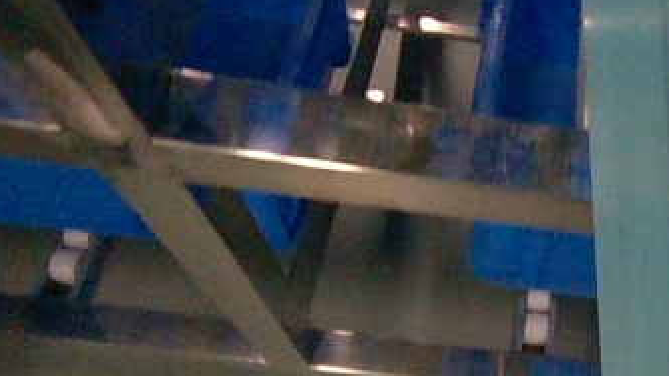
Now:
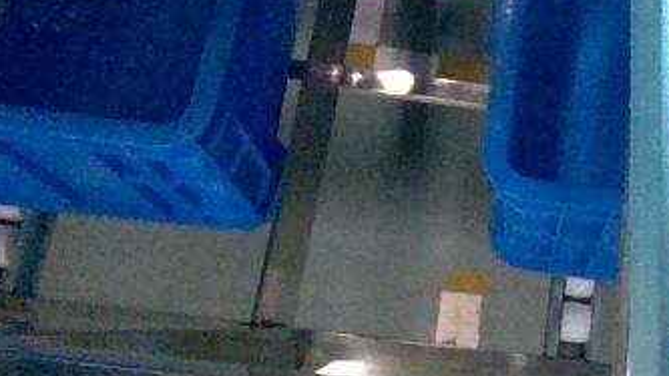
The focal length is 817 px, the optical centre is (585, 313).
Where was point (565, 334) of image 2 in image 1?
[528, 338]
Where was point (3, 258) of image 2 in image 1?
[71, 275]
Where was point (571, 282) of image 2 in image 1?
[532, 296]
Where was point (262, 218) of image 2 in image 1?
[289, 240]
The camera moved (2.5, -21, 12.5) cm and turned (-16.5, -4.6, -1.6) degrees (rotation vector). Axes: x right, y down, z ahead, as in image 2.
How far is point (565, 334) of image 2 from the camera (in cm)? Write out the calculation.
Same point in image 1: (528, 338)
Lens distortion: small
Corrected for the turn = (528, 338) rotated by (16.5, 4.6, 1.6) degrees = (596, 97)
Disparity in y = 97 - 334 = -237 px
Pixels from centre = 97 - 313 = -216 px
Depth = (focal length * move down - pixels from centre * move ahead) / disparity = (817 * (-21) - (-216) * 12.5) / (-237) = (-17157 - (-2700)) / (-237) = -14457 / (-237) = 61.0 cm
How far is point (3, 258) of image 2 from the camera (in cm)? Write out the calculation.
Same point in image 1: (71, 275)
Lens distortion: small
Corrected for the turn = (71, 275) rotated by (16.5, 4.6, 1.6) degrees = (137, 23)
Disparity in y = 23 - 258 = -235 px
Pixels from centre = 23 - 313 = -290 px
Depth = (focal length * move down - pixels from centre * move ahead) / disparity = (817 * (-21) - (-290) * 12.5) / (-235) = (-17157 - (-3625)) / (-235) = -13532 / (-235) = 57.6 cm
